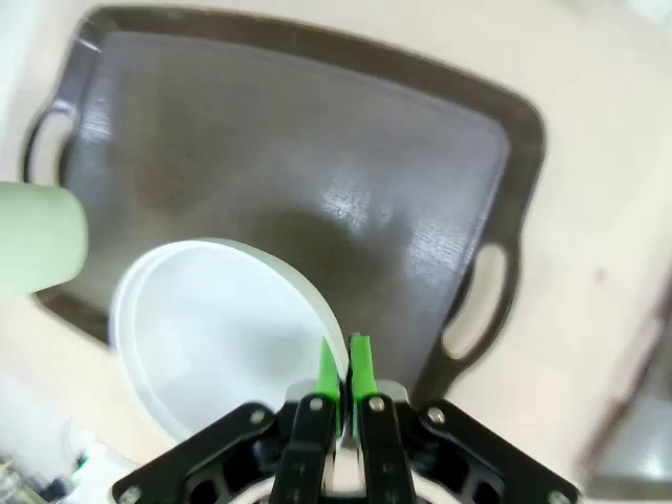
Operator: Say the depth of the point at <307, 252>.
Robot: Its depth is about 10.7 inches.
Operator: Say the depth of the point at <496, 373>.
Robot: Its depth is about 11.0 inches.
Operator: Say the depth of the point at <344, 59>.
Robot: Its depth is about 9.3 inches.
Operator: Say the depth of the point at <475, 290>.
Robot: Its depth is about 10.4 inches.
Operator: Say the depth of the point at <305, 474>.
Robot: Its depth is about 3.1 inches.
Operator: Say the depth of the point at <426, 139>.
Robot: Its depth is about 9.8 inches.
